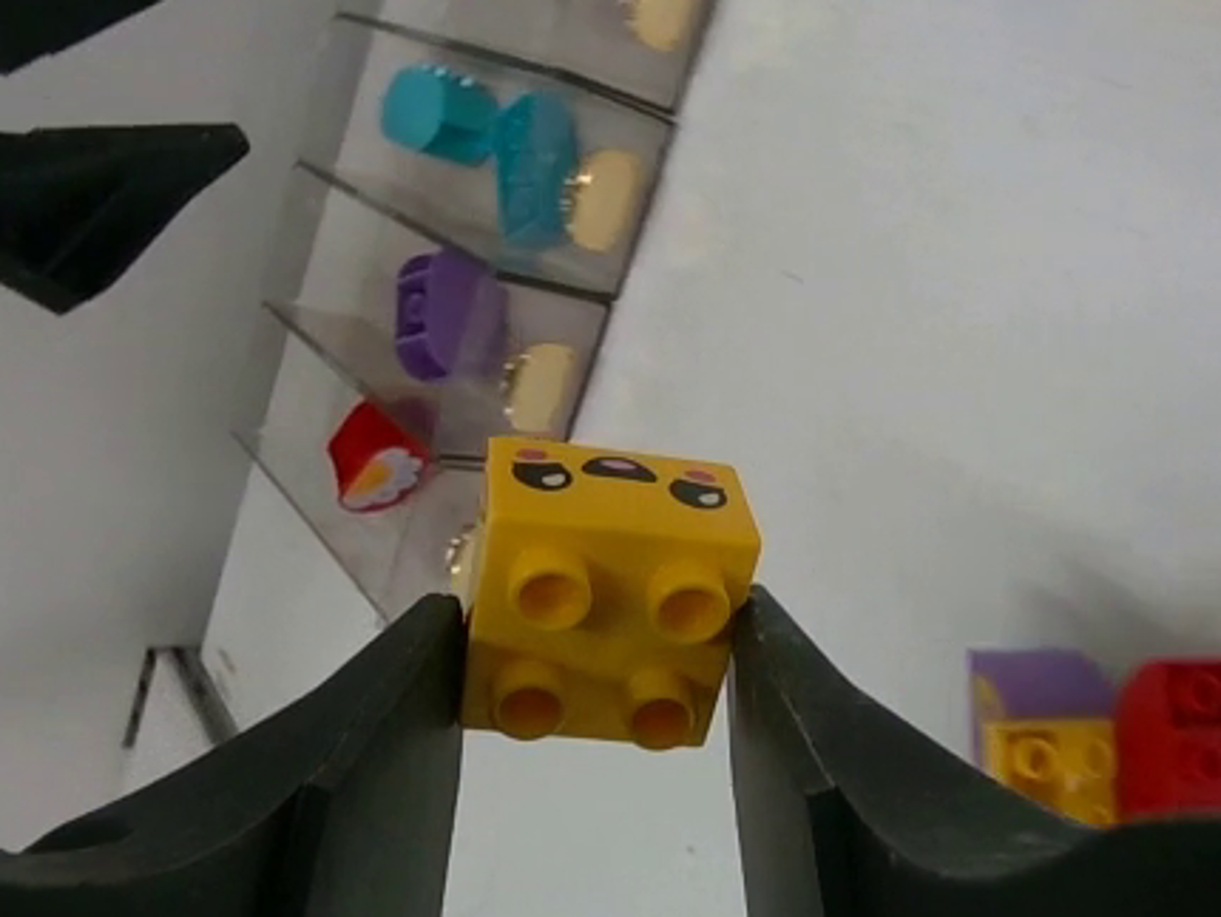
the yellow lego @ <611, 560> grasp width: 0.030 meters
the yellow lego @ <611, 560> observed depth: 0.128 meters
